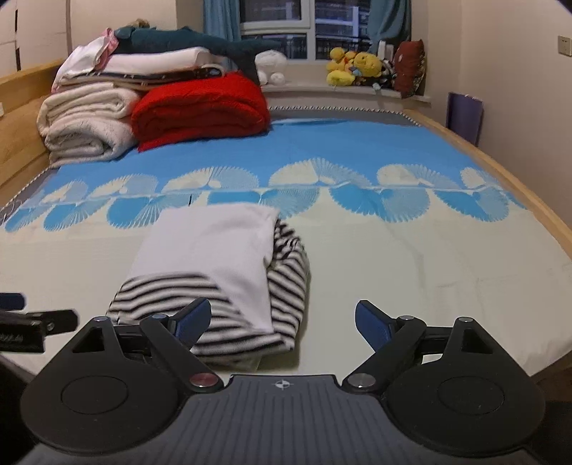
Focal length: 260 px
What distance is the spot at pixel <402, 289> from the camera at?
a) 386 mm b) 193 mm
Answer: a
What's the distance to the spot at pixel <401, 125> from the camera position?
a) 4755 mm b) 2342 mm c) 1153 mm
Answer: c
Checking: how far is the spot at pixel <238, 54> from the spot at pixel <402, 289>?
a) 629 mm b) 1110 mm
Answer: b
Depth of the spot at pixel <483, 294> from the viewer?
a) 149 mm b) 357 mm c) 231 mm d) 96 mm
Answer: b
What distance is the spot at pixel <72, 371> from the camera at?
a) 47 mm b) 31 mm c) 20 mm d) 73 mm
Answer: a
